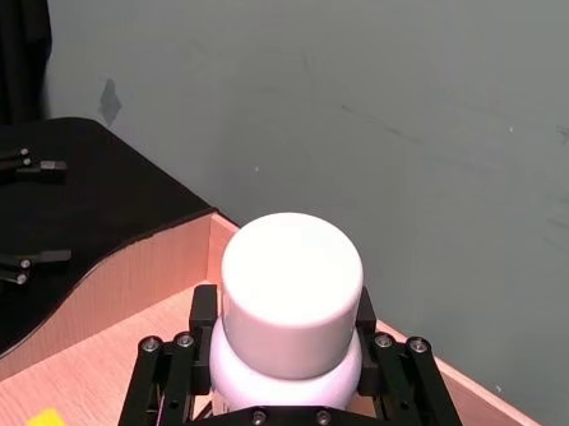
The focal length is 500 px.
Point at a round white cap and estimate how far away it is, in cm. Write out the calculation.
Pixel: (290, 267)
Opposite edges: (292, 213), (292, 378)
Span in the image = 378 - 213 = 165 px
True span ≈ 4.1 cm
Depth = focal length × true span / span in the image = 500 × 4.1 / 165 = 12.4 cm
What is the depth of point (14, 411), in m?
0.251
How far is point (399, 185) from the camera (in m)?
0.420
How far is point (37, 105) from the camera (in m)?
0.992
